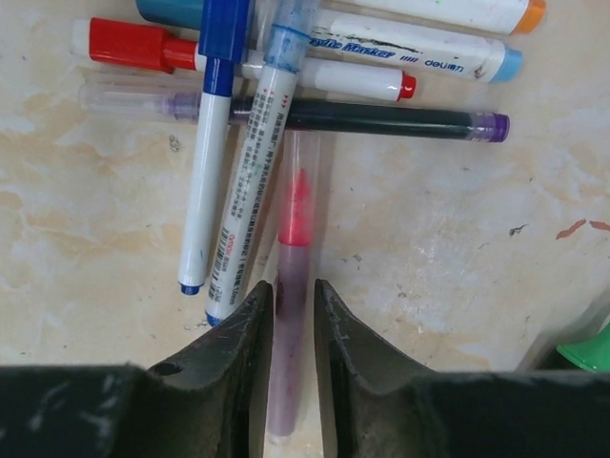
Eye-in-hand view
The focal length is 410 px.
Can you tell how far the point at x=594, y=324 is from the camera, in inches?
approximately 6.1 inches

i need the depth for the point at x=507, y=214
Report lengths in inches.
approximately 5.8 inches

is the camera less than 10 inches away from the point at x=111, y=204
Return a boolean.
true

